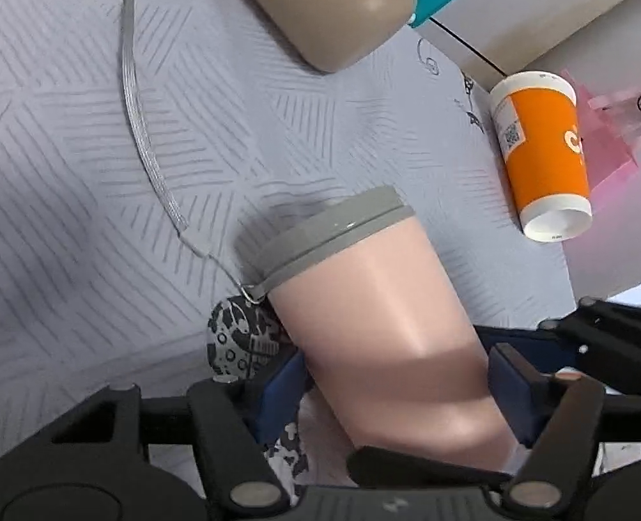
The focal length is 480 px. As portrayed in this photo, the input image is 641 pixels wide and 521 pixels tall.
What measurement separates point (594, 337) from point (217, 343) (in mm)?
144

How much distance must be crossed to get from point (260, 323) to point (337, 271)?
1.96 inches

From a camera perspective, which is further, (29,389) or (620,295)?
(620,295)

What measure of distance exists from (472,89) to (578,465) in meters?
0.44

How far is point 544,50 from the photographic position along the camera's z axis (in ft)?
3.41

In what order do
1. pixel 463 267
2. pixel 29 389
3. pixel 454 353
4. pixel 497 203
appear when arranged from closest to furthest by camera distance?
1. pixel 29 389
2. pixel 454 353
3. pixel 463 267
4. pixel 497 203

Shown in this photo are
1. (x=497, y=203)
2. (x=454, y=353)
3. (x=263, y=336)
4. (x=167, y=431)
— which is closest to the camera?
(x=167, y=431)

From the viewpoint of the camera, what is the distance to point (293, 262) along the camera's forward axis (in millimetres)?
151

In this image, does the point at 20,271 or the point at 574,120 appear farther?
the point at 574,120

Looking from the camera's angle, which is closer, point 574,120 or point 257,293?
point 257,293

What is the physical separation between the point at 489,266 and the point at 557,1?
943 millimetres

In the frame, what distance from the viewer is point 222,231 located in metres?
0.19

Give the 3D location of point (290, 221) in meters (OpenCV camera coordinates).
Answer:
(-0.014, -0.017, 0.213)

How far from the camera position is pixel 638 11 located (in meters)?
0.85

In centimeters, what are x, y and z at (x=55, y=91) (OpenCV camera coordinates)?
(-10.7, -6.4, 15.9)

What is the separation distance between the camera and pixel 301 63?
26.6 cm

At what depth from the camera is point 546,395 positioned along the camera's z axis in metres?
0.10

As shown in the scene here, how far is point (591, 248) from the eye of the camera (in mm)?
823

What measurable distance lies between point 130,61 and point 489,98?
340mm

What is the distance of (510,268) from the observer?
1.093 ft

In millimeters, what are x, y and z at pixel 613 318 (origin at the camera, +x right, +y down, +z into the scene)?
(121, 26, 171)

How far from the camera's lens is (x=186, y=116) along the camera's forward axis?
0.20 metres

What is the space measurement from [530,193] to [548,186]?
16 millimetres
